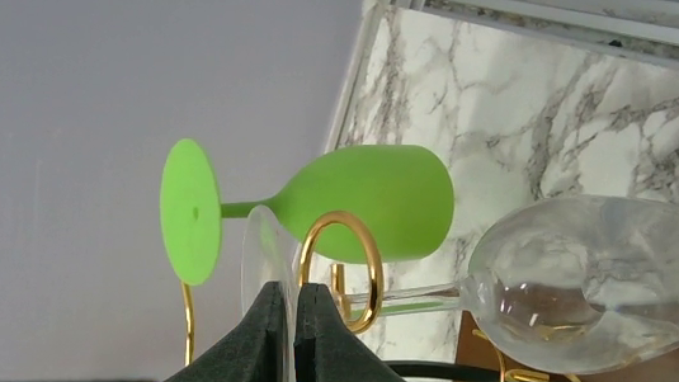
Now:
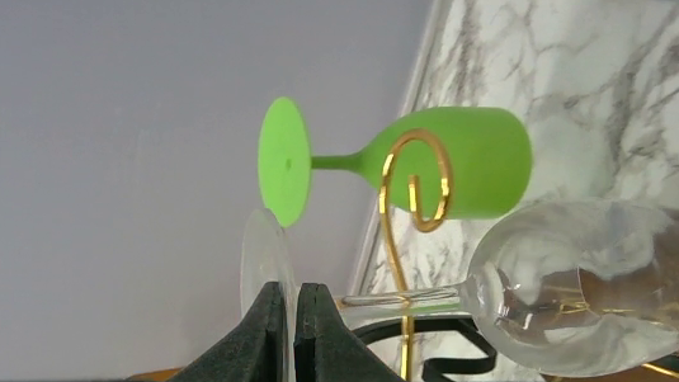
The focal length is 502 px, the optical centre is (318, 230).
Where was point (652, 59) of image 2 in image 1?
[569, 104]
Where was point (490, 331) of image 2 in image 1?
moved
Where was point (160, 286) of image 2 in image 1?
[64, 326]
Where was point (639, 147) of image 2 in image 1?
[557, 191]
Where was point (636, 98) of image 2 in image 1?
[554, 142]
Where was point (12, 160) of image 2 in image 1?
out of view
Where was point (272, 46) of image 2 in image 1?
[188, 70]
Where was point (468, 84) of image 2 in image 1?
[394, 116]
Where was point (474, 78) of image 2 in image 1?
[399, 109]
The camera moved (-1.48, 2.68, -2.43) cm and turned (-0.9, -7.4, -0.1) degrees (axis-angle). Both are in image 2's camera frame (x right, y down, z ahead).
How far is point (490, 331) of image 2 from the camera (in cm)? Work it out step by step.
Same point in image 1: it moved, so can't triangulate
Estimated depth: about 19.5 cm
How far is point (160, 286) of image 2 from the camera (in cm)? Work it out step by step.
Same point in image 1: (64, 326)
Lens distortion: small
With the camera's turn undone = (64, 326) rotated by (0.9, 7.4, 0.1) degrees = (141, 313)
Disparity in y = 313 - 286 = 27 px
Pixels from centre = 313 - 230 = 83 px
Depth = (focal length * move down - pixels from centre * move ahead) / disparity = (502 * 2.68 - 83 * (-2.43)) / 27 = (1345.36 - (-201.69)) / 27 = 1547.05 / 27 = 57.3 cm
